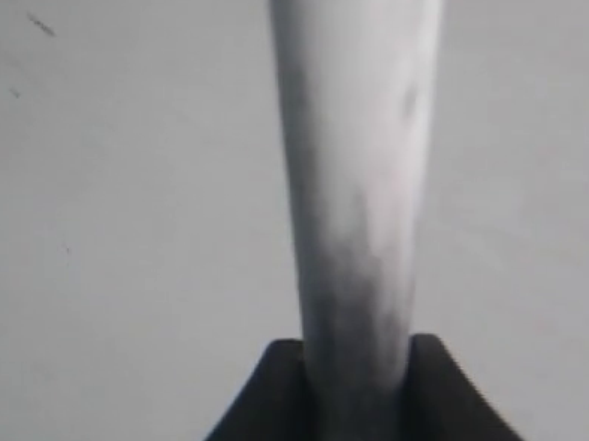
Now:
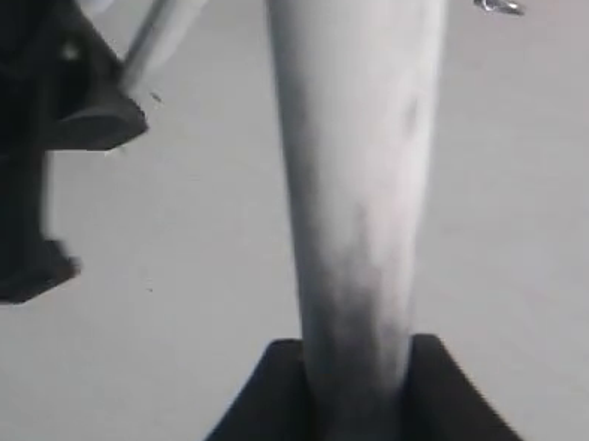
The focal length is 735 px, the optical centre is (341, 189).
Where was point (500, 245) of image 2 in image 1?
[460, 178]
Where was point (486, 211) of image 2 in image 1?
[443, 138]
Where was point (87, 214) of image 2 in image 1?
out of view
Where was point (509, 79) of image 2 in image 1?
out of view
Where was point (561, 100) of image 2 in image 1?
out of view
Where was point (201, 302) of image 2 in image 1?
[120, 256]
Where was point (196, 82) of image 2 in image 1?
out of view
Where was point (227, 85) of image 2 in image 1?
out of view
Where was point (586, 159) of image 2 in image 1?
[561, 69]
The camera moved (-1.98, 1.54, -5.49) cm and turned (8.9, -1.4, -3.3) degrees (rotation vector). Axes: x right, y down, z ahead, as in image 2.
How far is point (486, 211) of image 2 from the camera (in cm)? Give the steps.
Same point in image 1: (443, 138)
Lens distortion: small
Without the rotation = (443, 138) rotated by (-8.9, 1.4, 3.3) degrees = (461, 259)
Parallax in y = 259 - 211 = 48 px
Pixels from centre = 259 - 189 = 70 px
Depth = (focal length * move down - pixels from centre * move ahead) / parallax = (735 * 1.54 - 70 * (-5.49)) / 48 = (1131.9 - (-384.3)) / 48 = 1516.2 / 48 = 31.6 cm
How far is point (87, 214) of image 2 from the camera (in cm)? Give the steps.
Same point in image 1: out of view, so can't triangulate
Estimated depth: about 37.4 cm
